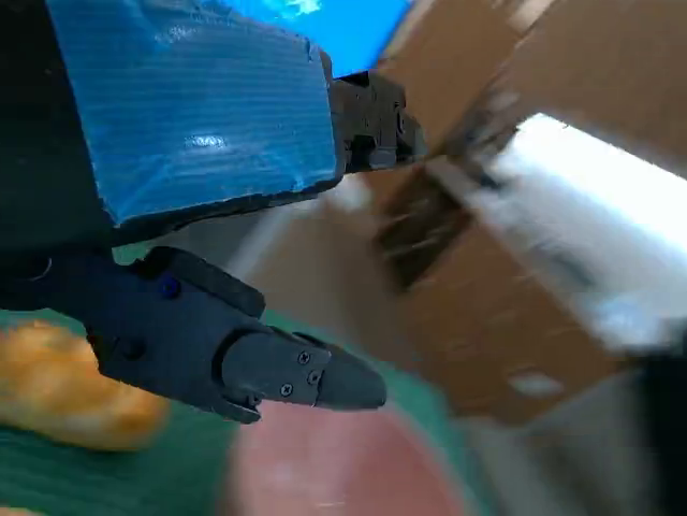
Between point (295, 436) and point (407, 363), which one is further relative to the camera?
point (407, 363)

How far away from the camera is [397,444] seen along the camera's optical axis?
1.217 feet

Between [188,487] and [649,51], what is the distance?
2969 mm

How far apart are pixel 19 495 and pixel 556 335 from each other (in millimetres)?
2063

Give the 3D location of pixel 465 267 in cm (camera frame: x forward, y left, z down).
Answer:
(255.5, -74.7, 3.9)

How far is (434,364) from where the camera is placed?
2356 mm

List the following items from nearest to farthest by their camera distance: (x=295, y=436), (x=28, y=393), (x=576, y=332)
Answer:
(x=28, y=393)
(x=295, y=436)
(x=576, y=332)

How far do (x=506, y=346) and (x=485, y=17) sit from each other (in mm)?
2206

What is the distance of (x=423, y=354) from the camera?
2.449 meters

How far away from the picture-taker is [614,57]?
95.72 inches

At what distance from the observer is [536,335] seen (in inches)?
78.77

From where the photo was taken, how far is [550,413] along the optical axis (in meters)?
1.542

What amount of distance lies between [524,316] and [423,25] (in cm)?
218.3

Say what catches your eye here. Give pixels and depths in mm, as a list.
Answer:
- loaf (64, 392): 264 mm

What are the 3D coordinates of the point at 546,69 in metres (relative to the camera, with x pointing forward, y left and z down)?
(2.765, -1.356, -1.267)

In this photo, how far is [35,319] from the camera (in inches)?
13.02

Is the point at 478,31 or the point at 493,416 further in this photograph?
the point at 478,31

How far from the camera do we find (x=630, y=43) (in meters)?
2.390
